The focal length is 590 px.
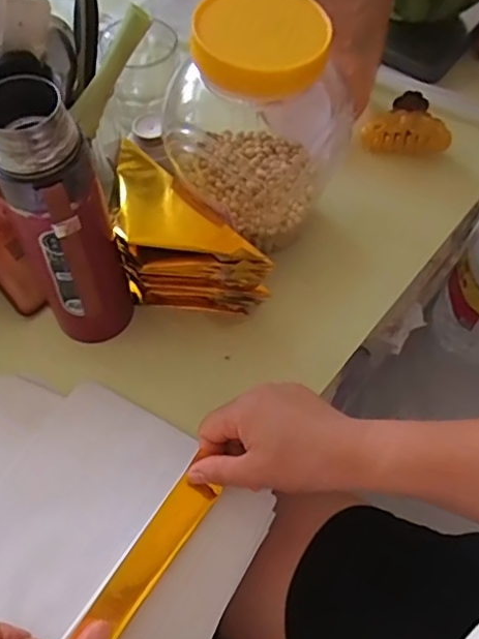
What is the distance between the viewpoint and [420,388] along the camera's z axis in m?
1.158

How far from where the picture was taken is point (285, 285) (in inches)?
20.65

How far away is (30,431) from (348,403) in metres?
0.513

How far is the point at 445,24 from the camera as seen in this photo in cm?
71.2

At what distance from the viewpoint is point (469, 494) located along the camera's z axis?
1.198 feet

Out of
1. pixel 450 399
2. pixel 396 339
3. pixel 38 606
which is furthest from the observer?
pixel 450 399

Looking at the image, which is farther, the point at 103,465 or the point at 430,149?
the point at 430,149

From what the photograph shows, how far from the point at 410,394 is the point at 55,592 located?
91.3 centimetres

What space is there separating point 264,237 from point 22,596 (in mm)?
340

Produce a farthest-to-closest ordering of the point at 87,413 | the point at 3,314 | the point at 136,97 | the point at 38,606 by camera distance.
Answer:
the point at 136,97 → the point at 3,314 → the point at 87,413 → the point at 38,606

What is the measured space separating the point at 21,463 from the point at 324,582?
27.5 centimetres

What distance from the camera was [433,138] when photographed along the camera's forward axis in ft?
1.981

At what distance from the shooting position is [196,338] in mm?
508

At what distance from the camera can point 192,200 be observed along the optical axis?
489 mm

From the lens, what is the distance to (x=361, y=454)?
37.0 centimetres

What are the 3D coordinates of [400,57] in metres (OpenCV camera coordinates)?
(0.176, -0.285, 0.673)

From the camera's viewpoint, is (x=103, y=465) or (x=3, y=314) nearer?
(x=103, y=465)

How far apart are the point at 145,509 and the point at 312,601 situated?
0.617ft

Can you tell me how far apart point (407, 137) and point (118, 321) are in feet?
1.122

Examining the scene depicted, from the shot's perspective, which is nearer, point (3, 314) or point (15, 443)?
point (15, 443)

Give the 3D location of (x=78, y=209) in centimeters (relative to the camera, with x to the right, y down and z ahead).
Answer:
(-10.3, -6.9, 37.7)

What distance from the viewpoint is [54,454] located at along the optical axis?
0.451 metres

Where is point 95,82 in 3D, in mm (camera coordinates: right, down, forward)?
(-119, -194, 497)
